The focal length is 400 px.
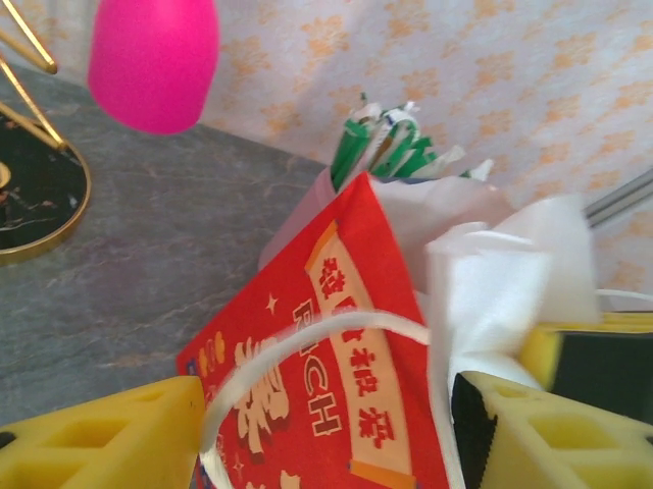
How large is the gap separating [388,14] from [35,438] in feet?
1.61

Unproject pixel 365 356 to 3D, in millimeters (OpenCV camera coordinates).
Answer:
(17, 41, 150)

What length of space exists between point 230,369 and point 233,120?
38.2cm

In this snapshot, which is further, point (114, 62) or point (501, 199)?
point (114, 62)

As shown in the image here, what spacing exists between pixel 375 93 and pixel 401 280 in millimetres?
443

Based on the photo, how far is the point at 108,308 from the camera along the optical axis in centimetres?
34.6

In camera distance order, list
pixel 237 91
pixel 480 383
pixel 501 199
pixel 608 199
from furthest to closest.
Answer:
pixel 608 199, pixel 237 91, pixel 501 199, pixel 480 383

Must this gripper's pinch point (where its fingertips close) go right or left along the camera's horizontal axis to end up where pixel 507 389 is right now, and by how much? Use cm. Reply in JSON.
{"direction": "right", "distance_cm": 3.6}

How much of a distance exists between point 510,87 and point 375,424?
0.53 m

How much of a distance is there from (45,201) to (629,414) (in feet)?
1.35

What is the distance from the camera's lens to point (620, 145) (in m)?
0.64

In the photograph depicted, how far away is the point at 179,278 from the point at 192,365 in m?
0.10

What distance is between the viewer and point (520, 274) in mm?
122

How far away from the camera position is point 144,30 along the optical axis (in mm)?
234

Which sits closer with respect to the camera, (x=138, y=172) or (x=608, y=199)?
(x=138, y=172)

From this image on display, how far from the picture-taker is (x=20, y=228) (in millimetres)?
325

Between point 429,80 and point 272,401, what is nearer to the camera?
point 272,401

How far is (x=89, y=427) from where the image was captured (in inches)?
2.85

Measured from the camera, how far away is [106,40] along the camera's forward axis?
0.24m

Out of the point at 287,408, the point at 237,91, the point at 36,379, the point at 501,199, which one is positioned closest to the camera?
the point at 287,408

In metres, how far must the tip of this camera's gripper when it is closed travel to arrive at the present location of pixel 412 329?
0.05

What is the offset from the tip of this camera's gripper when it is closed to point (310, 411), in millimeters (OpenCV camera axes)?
(-6, 39, 83)

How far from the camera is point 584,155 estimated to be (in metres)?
0.66

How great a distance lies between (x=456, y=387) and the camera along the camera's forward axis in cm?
9.0

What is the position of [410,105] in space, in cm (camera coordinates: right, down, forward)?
(7.8, -12.3, 35.1)

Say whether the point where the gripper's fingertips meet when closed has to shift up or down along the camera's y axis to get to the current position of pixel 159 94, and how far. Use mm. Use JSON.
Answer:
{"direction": "up", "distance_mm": 135}

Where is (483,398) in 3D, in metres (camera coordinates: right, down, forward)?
(0.031, 0.029, 0.076)
